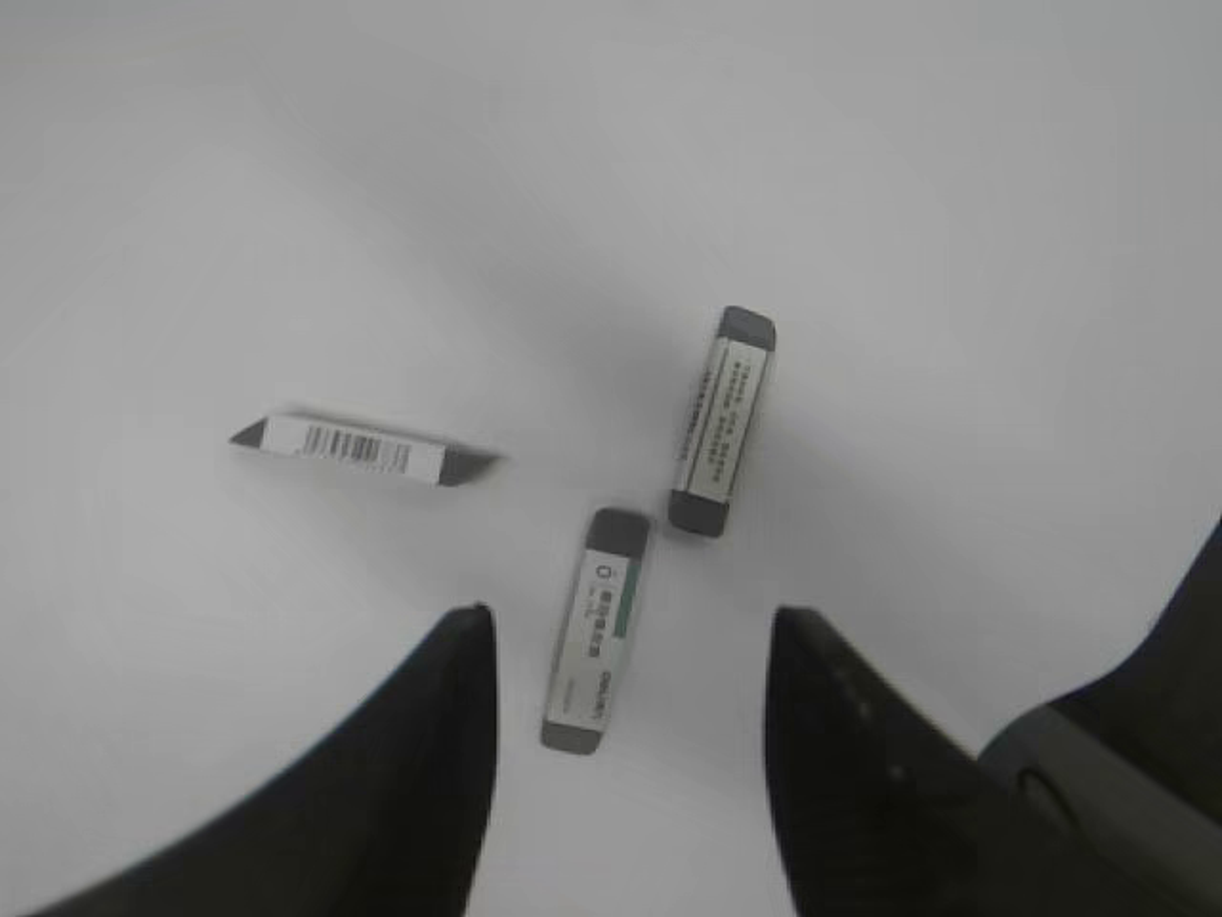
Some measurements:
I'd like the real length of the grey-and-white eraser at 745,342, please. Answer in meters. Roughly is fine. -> around 0.06 meters
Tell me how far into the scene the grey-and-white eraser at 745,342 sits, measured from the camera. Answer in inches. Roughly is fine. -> Somewhere near 10 inches.
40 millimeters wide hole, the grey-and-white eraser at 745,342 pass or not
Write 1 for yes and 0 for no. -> 1
